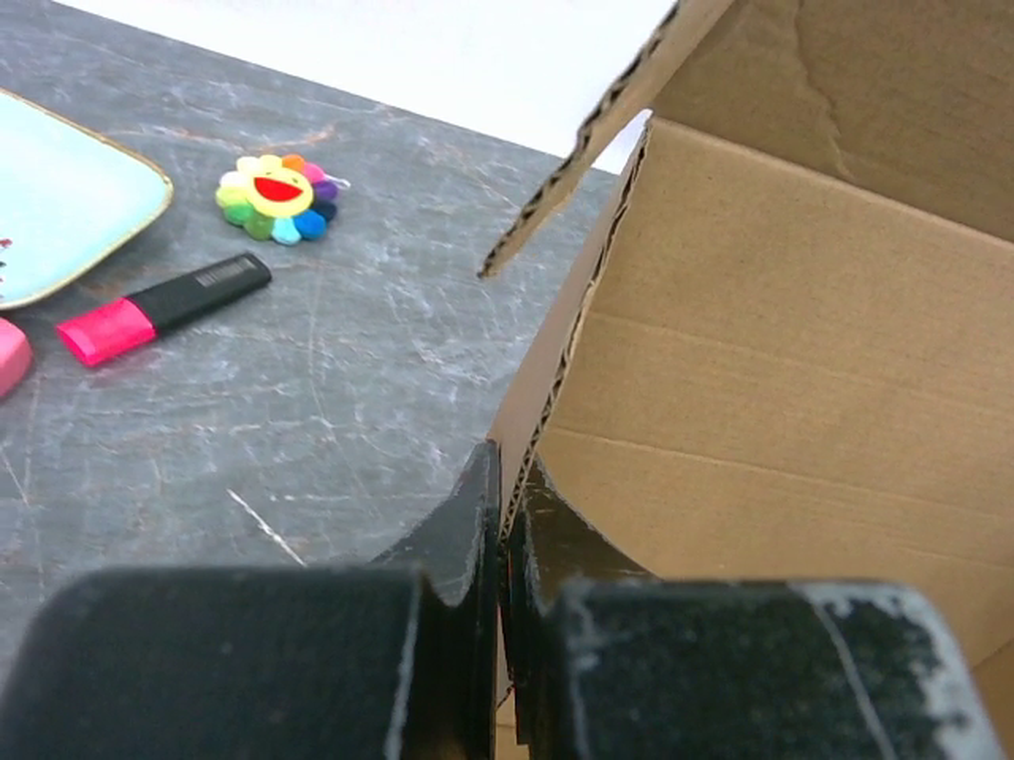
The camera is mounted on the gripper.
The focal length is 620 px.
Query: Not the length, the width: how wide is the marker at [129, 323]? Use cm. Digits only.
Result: 2.4
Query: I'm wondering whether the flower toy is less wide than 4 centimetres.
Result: no
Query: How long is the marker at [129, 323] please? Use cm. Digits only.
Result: 10.4
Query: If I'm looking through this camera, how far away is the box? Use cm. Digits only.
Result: 16.2
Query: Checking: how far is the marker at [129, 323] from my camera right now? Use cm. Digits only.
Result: 29.6
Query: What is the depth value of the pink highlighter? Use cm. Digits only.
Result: 26.8
